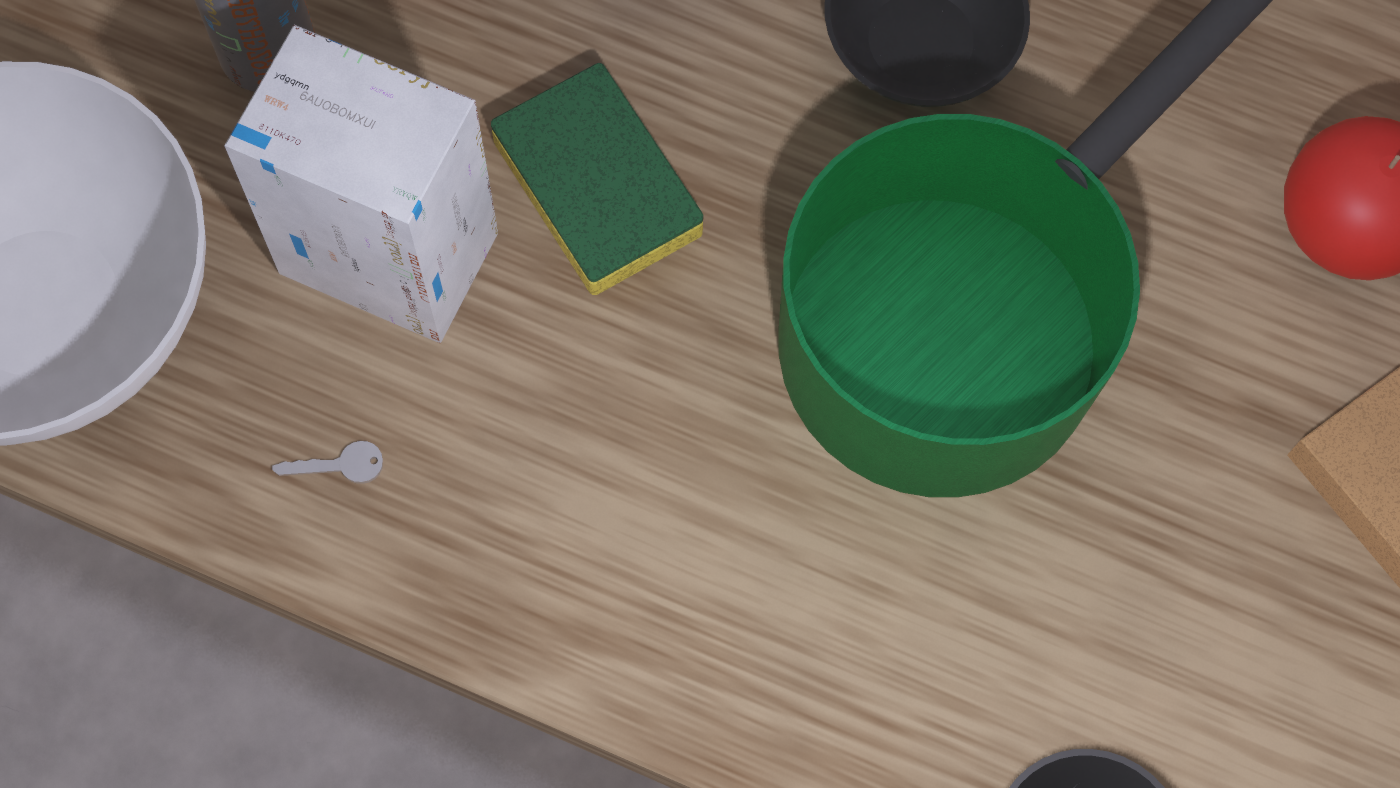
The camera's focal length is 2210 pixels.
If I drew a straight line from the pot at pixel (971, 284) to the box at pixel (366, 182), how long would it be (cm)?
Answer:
Approximately 33 cm.
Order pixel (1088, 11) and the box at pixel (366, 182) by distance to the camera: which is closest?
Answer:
The box at pixel (366, 182).
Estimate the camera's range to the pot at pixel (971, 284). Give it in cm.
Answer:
Approximately 115 cm.
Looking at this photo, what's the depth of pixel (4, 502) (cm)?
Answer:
Approximately 206 cm.
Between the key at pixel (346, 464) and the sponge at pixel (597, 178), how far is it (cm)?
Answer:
Approximately 19 cm.
